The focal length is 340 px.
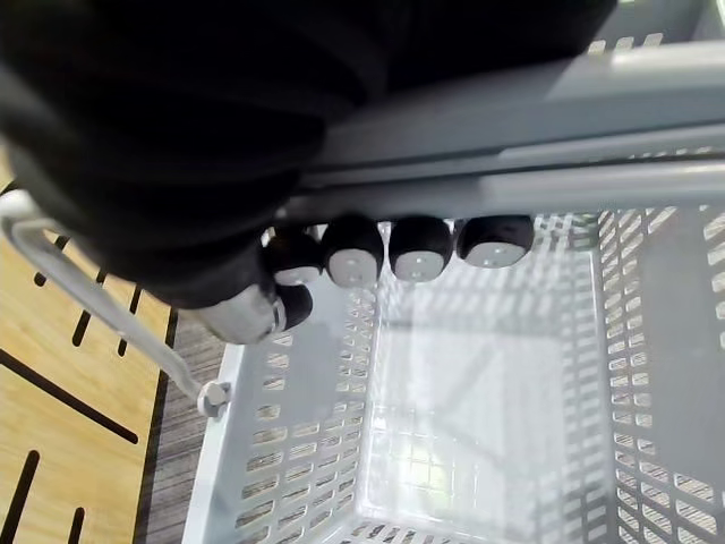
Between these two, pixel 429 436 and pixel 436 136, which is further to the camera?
pixel 429 436

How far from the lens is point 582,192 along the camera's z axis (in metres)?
0.071

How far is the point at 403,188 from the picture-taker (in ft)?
0.260

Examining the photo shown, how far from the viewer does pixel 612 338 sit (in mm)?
279

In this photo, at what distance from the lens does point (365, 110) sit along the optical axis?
6.4 cm

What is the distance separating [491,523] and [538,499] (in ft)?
0.141

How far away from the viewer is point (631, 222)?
249 mm

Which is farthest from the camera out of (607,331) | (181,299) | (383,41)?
(607,331)

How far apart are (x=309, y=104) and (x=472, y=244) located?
0.165 ft

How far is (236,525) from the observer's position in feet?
0.579

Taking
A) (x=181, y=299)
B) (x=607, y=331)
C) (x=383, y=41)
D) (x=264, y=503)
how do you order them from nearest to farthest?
(x=383, y=41), (x=181, y=299), (x=264, y=503), (x=607, y=331)

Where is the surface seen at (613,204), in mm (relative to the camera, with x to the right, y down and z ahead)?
(55, -17, 72)

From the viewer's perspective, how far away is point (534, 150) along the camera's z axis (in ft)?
0.221

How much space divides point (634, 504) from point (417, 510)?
15.9cm

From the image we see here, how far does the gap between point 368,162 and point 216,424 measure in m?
0.154

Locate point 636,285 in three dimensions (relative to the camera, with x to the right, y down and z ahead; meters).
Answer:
(0.203, 0.000, 0.246)

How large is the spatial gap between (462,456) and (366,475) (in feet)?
0.293

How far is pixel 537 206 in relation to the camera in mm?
75

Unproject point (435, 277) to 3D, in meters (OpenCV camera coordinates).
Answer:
(0.021, -0.002, 0.089)

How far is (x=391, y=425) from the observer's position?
324 mm

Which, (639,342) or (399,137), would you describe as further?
(639,342)
